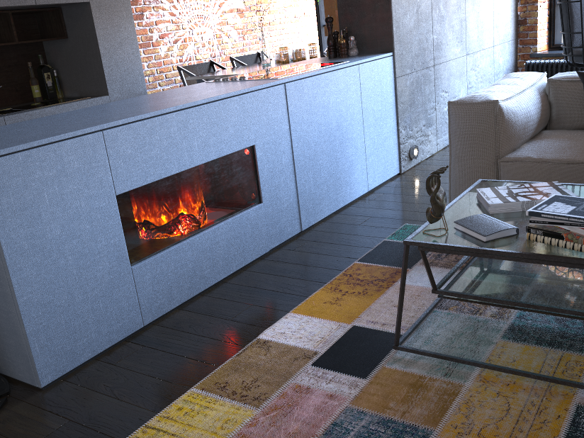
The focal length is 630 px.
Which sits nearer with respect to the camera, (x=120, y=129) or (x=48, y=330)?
(x=48, y=330)

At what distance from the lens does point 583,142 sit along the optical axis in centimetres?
310

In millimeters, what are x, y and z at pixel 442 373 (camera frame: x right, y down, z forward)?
(483, 494, 1997)

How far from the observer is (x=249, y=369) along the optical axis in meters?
2.16

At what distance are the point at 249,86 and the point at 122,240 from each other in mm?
1075

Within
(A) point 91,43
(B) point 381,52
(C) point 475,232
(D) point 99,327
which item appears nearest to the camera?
(C) point 475,232

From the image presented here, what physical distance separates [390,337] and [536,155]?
1.38 m

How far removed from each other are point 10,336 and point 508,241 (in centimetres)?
170

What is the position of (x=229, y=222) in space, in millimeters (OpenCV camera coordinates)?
(-294, 15, 2954)

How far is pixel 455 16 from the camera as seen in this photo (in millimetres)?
5053

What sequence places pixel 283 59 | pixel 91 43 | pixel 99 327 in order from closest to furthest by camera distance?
pixel 99 327 < pixel 91 43 < pixel 283 59

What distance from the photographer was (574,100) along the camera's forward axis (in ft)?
11.4

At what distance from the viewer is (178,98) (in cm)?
292

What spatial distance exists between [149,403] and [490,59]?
16.2ft

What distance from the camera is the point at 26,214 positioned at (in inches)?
82.4

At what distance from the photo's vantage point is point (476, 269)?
7.47ft

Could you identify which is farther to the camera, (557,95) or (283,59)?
(283,59)

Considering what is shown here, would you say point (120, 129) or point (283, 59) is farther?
point (283, 59)

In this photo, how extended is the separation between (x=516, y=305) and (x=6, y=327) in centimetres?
171

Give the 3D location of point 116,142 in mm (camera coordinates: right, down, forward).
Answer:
(-658, -286, 2376)

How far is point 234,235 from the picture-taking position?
2.99 metres

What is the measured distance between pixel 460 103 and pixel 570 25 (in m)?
1.84

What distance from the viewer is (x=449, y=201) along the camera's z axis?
336 centimetres
